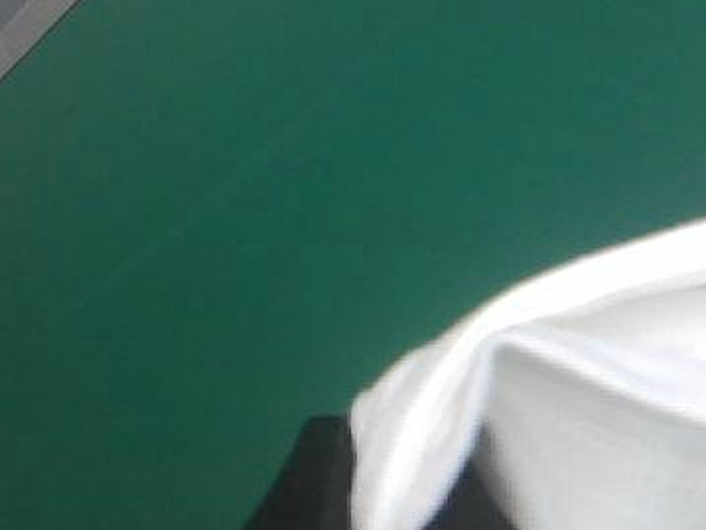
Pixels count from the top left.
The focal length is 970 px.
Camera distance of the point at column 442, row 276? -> 30 centimetres
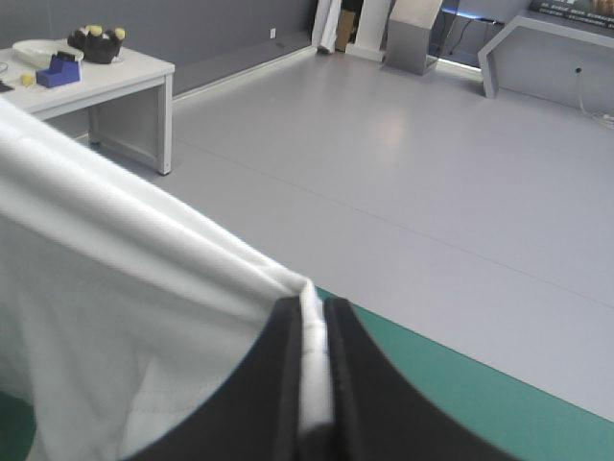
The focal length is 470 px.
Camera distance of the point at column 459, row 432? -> 7 centimetres
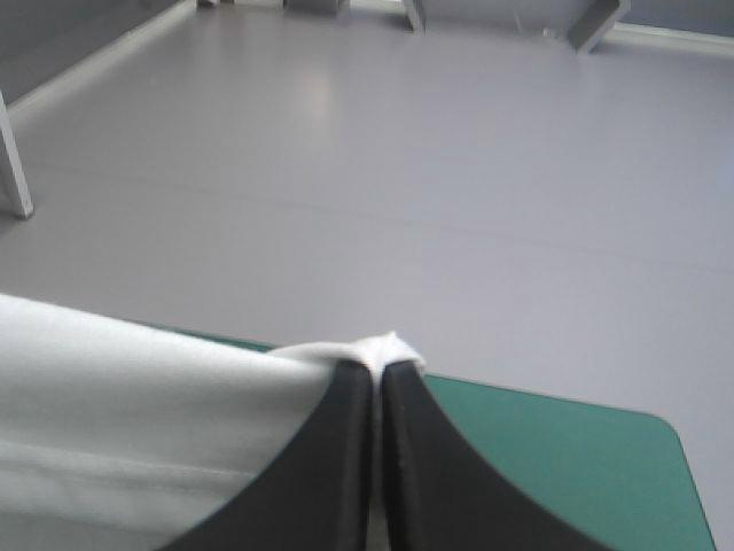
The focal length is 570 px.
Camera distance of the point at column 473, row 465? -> 8 centimetres
